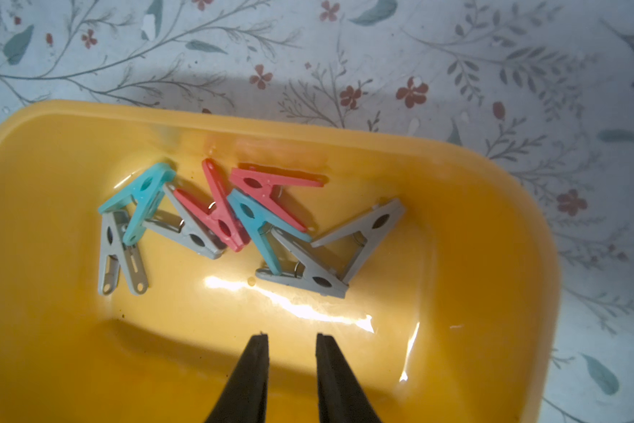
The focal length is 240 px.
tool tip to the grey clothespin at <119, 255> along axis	6.9 cm
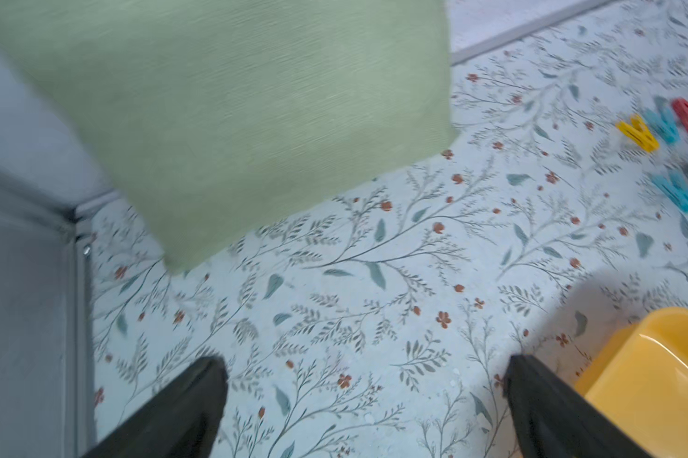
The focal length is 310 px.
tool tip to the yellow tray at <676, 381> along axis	14.5 cm
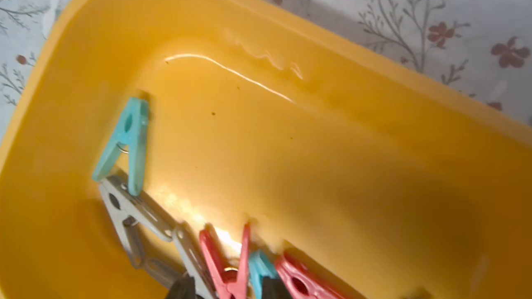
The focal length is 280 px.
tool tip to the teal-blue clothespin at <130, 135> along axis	8.9 cm
